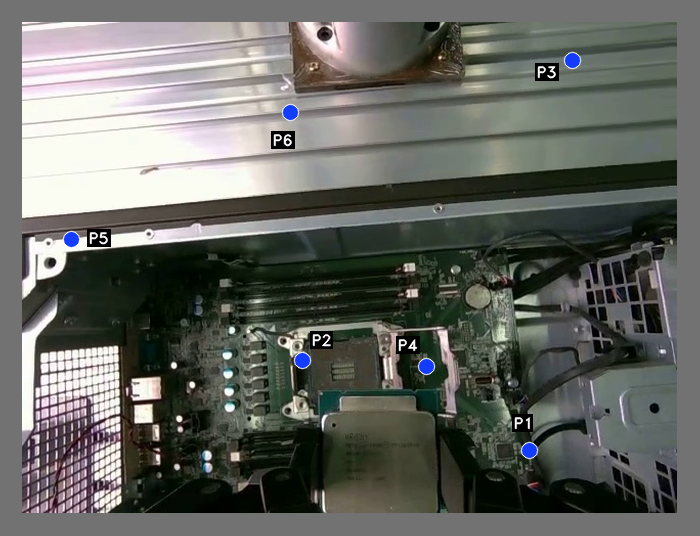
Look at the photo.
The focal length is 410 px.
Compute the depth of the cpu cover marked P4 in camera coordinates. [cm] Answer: The depth is 32.6 centimeters.
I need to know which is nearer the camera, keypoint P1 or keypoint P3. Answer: Keypoint P1 is nearer.
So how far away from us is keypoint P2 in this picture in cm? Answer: 32.8 centimeters, roughly.
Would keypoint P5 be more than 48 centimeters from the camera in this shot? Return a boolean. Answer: false
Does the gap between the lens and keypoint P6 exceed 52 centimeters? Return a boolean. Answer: false
